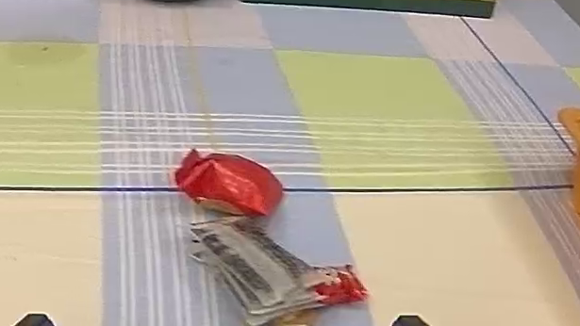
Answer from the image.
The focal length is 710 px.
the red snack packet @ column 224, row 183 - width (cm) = 3.4
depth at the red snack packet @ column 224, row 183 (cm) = 41.3
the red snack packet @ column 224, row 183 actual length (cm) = 6.4
